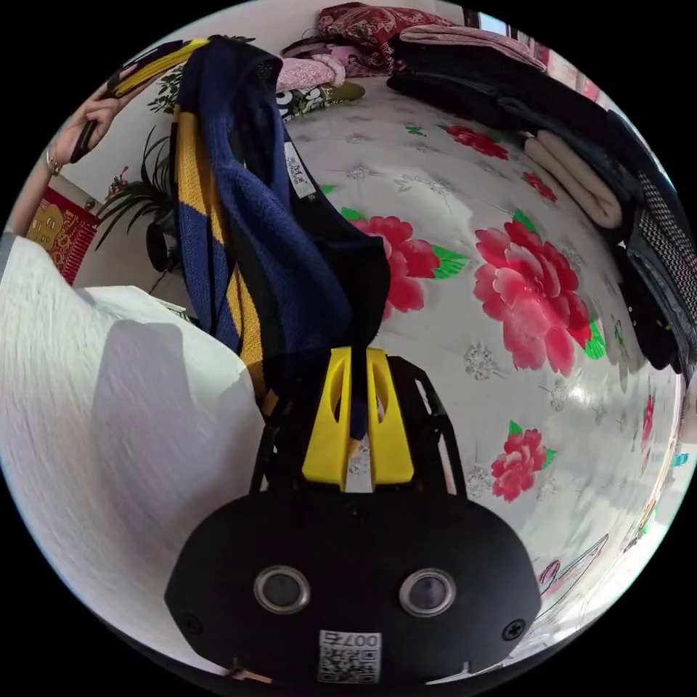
depth at the surface at (416, 354): 20 cm
